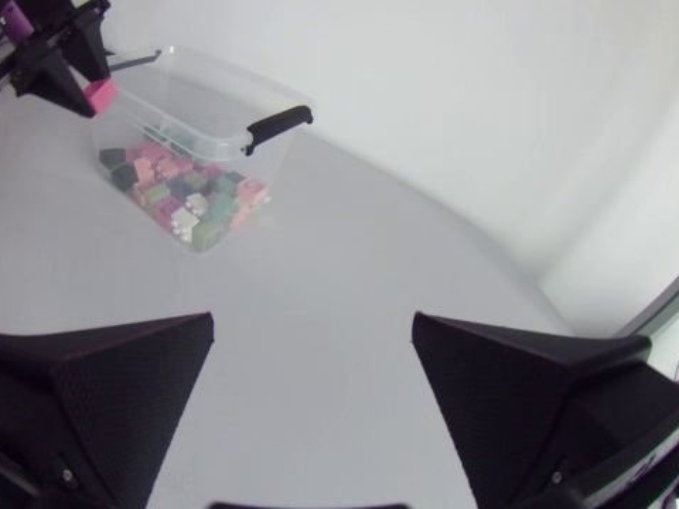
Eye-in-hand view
Relative to the camera, the point at (402, 78) sits at a depth of 55.6 centimeters.
The distance between the lens and the point at (454, 122) is 57.6 centimeters.
The z-distance from the camera to the point at (416, 126) is 60.9 centimeters.
Relative to the camera, the point at (467, 276) sits at a depth of 54.8 centimeters.
Measured point to point, the point at (416, 126) and the point at (241, 122) are 36.8 centimeters apart.
The distance separating the point at (402, 78) and the point at (423, 498) is roughly 67.3 centimeters.
